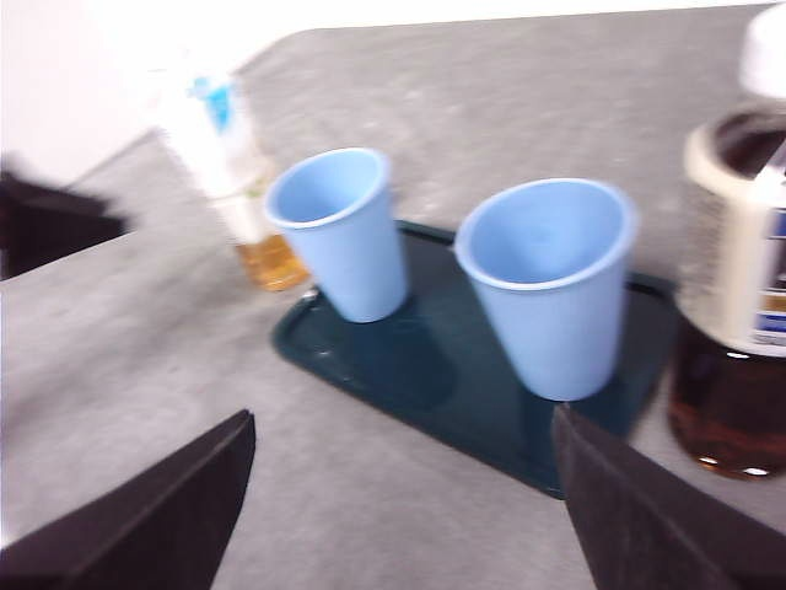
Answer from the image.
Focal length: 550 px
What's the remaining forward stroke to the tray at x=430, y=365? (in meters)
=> ~0.221 meters
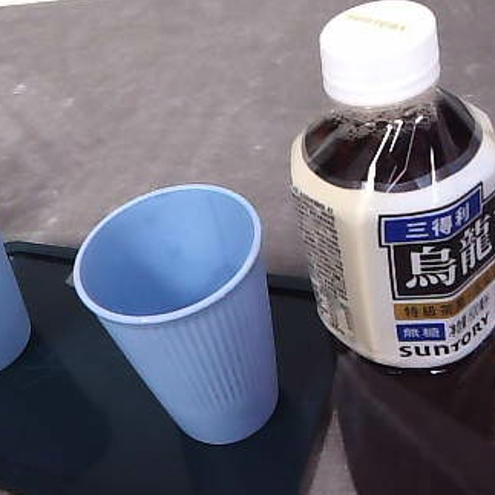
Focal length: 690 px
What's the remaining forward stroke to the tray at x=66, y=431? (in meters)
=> ~0.194 meters
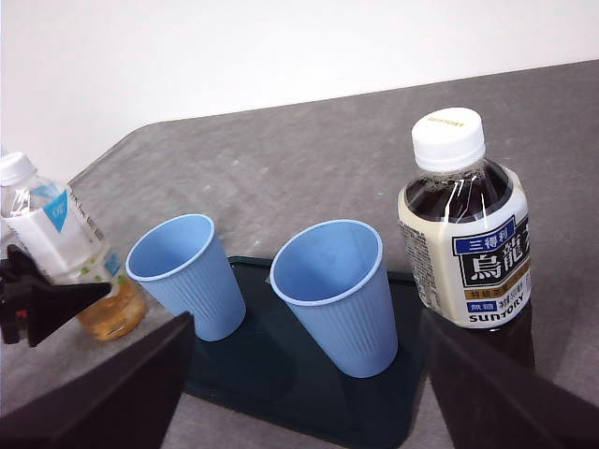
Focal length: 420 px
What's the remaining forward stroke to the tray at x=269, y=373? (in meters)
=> ~0.188 meters
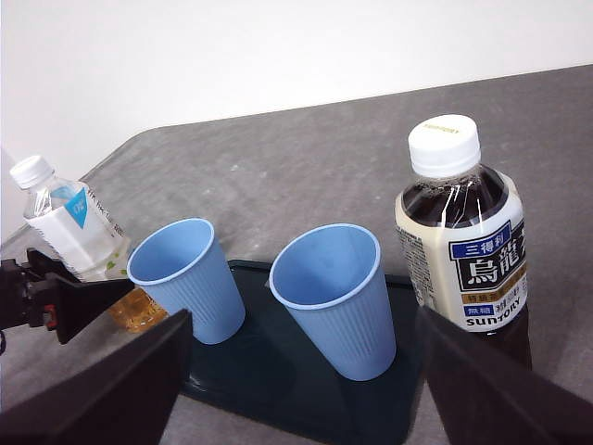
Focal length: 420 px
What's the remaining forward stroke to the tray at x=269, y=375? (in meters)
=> ~0.186 meters
